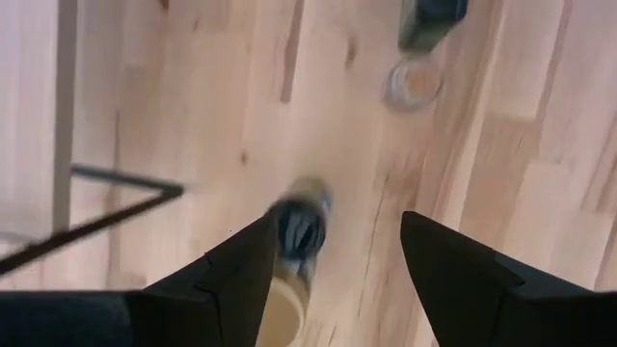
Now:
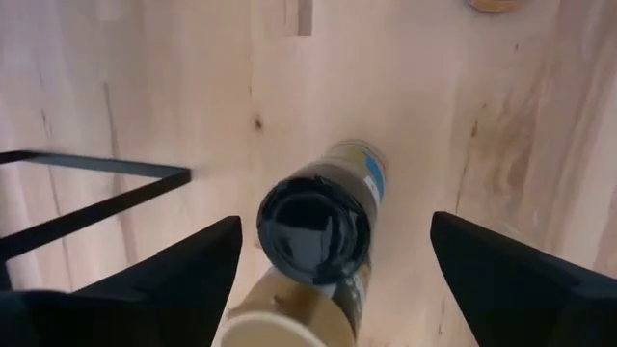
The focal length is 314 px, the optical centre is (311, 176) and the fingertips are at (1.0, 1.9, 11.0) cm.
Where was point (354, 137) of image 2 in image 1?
[311, 174]
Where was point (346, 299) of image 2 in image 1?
[306, 277]
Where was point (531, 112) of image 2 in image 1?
[420, 170]
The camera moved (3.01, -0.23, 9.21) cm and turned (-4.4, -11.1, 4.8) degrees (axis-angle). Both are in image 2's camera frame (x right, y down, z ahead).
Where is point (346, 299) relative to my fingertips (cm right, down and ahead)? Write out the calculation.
In image 1: (306, 277)
Lens distortion: small
Without the rotation = (306, 277) rotated by (4.4, 11.1, -4.8) degrees = (374, 250)
Parallax in y = 250 - 299 = -49 px
Pixels from centre = 250 - 176 = 74 px
Depth = (focal length * move down - pixels from centre * move ahead) / parallax = (314 * (-0.23) - 74 * 9.21) / (-49) = (-72.22 - 681.54) / (-49) = -753.76 / (-49) = 15.4 cm
Right of the camera = (x - centre x) * depth / focal length = (346 - 311) * 15.4 / 314 = 1.7 cm
Down from the camera = (y - centre y) * depth / focal length = (299 - 176) * 15.4 / 314 = 6.0 cm
Offset = (right, down, depth) - fingertips = (1.7, 6.0, 15.4) - (1.0, 1.9, 11.0) = (0.7, 4.1, 4.4) cm
Would closing now pinch that exact spot? no
